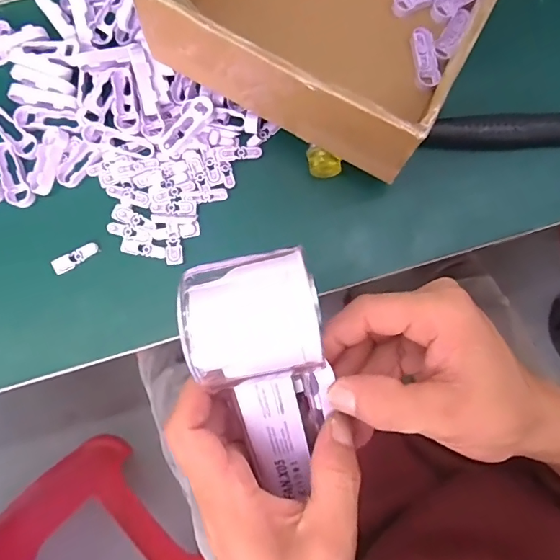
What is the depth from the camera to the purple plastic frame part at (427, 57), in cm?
35.1
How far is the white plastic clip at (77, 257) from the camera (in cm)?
34.2
